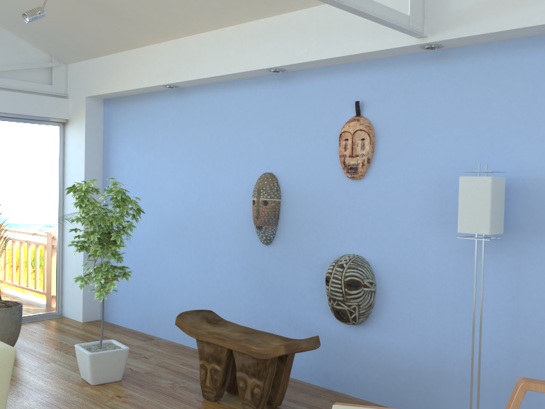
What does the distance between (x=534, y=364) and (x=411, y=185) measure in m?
1.20

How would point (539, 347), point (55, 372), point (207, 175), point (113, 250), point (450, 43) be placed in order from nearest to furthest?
point (539, 347), point (450, 43), point (113, 250), point (55, 372), point (207, 175)

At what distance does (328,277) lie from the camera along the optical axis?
13.1ft

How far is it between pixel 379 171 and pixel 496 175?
0.76m

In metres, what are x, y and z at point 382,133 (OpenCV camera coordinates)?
(0.69, -0.45, 3.90)

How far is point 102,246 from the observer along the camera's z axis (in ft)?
13.6

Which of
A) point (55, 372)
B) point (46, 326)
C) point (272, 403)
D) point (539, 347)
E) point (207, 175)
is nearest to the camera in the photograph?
point (539, 347)

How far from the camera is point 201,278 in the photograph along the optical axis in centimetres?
508

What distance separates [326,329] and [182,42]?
2.51m

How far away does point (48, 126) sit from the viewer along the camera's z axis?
608cm

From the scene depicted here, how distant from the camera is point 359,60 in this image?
398 cm

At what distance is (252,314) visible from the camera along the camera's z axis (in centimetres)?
468

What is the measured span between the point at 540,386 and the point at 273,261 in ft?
7.62

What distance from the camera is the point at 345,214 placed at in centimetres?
410

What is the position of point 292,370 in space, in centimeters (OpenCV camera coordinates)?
(15, 119, 441)

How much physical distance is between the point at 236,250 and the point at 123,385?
131 cm

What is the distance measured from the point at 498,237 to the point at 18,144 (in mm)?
4500

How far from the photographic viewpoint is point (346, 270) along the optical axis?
391 cm

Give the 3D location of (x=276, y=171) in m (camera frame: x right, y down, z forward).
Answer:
(0.03, -0.24, 4.51)

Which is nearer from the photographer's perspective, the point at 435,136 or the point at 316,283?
the point at 435,136

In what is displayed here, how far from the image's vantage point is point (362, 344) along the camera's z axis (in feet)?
13.1

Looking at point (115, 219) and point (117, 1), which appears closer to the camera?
point (115, 219)

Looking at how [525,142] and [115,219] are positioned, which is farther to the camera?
[115,219]
